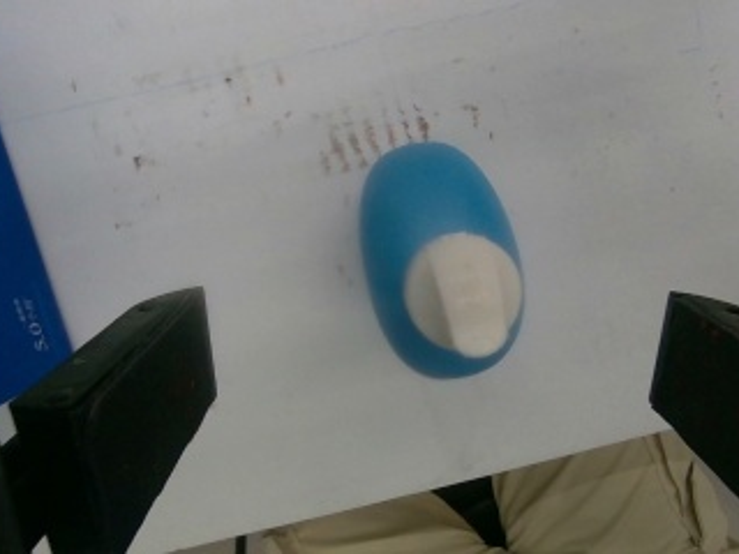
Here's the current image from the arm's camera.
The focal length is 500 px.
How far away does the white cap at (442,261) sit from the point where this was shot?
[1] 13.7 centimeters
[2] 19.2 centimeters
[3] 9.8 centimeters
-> [1]
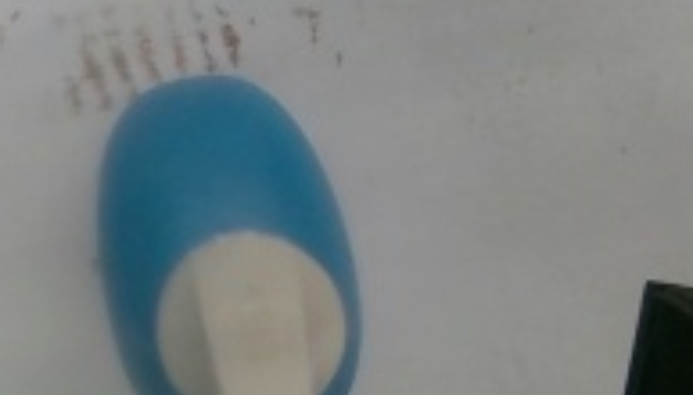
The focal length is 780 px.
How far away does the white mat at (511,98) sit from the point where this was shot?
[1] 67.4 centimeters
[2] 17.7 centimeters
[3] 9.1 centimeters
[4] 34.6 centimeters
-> [4]
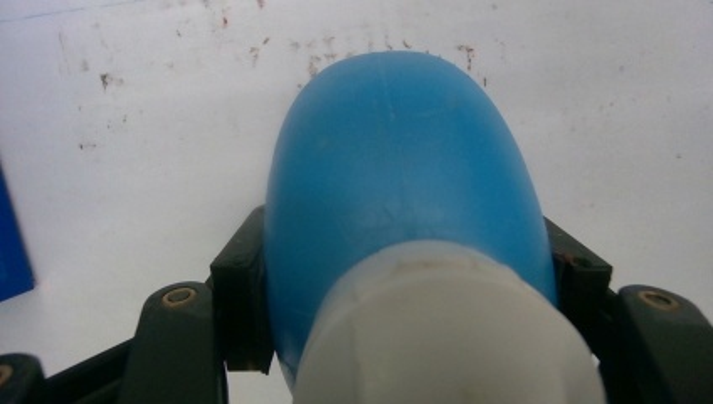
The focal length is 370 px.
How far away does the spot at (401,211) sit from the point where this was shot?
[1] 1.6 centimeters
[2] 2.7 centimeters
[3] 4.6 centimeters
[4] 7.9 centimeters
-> [4]
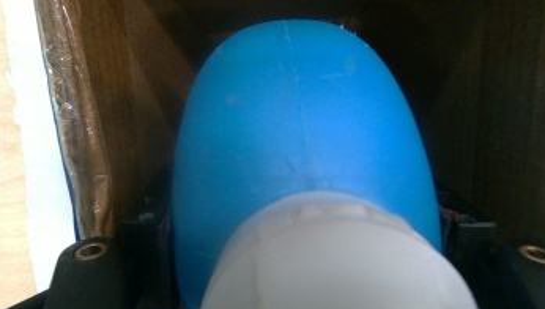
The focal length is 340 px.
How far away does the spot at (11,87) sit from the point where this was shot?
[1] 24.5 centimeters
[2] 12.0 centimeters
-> [1]
